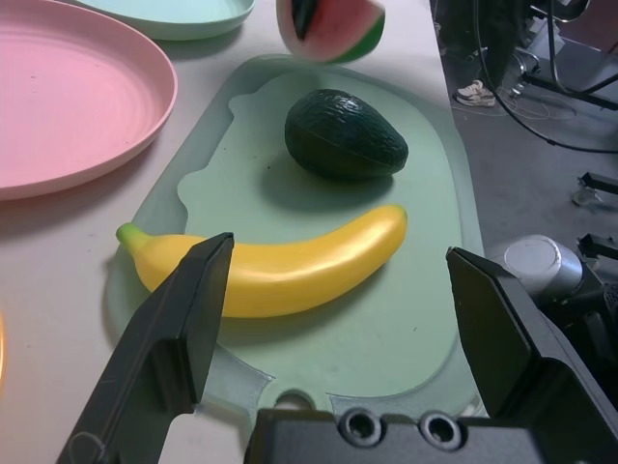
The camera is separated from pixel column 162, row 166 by 251 mm.
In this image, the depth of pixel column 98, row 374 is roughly 164 mm.
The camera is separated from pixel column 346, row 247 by 204 mm.
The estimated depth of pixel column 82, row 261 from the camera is 196 mm.
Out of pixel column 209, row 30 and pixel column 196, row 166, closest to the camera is pixel column 196, row 166.
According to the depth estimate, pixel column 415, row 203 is 277 mm from the camera.
